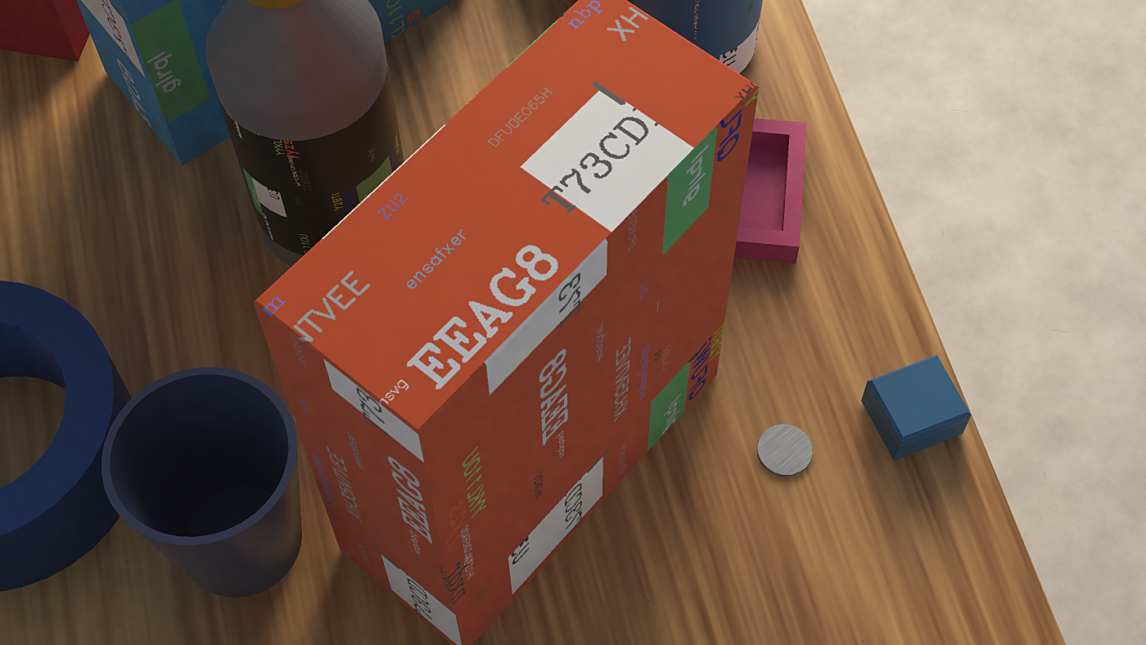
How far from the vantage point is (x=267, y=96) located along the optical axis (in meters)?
0.62

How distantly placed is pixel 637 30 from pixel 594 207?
6.8 centimetres

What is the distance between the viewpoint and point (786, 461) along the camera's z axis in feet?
2.22

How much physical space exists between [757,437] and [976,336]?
865 millimetres

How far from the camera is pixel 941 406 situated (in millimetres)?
668

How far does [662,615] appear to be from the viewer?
648mm

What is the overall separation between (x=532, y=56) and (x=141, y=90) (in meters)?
0.26

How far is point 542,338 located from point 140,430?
0.19m

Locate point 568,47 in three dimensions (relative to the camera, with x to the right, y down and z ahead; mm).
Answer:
(-1, -86, 532)

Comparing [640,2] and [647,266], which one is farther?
[640,2]

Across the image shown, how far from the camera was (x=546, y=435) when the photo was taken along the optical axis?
22.11 inches

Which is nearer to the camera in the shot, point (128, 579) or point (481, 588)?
point (481, 588)

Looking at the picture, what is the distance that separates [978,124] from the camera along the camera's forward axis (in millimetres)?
1611

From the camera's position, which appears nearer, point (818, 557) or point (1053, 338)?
point (818, 557)

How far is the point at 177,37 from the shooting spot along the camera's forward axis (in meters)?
0.69

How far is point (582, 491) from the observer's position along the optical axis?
638 millimetres

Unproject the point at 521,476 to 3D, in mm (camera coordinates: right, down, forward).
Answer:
(-17, 52, 567)
